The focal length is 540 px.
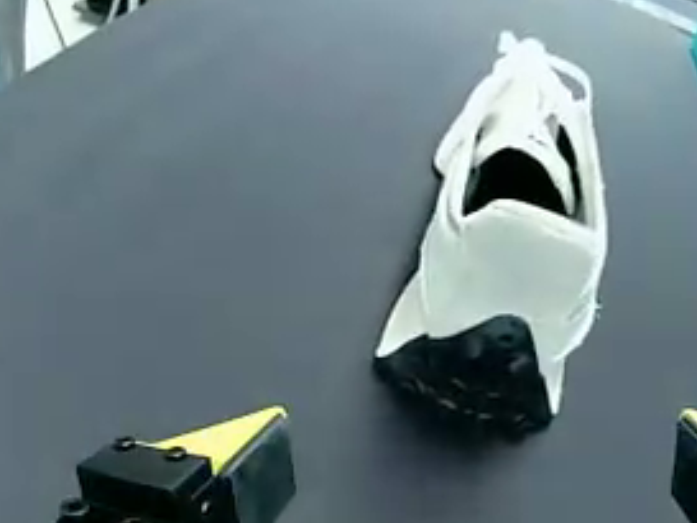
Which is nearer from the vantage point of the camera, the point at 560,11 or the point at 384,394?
the point at 384,394

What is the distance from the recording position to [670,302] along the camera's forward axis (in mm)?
304

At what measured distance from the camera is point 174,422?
0.761ft

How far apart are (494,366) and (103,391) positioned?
18.2 cm

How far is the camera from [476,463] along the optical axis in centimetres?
22.9

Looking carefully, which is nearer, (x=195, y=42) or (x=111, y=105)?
(x=111, y=105)

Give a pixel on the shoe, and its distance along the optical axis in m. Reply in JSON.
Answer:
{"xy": [506, 228], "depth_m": 0.179}

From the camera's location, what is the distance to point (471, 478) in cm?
22.4

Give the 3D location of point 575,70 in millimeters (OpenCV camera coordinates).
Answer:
(247, -216, 533)

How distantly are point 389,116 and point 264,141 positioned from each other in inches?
4.14

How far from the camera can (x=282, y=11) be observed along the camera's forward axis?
0.542 meters

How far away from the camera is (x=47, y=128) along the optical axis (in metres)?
0.366

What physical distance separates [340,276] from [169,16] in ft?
1.284

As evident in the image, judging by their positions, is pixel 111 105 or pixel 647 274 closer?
pixel 647 274

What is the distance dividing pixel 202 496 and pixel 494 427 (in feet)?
0.615

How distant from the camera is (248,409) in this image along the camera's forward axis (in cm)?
24.0

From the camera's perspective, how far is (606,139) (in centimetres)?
43.5

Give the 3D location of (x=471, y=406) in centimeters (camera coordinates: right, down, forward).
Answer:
(5.3, 6.6, 23.2)
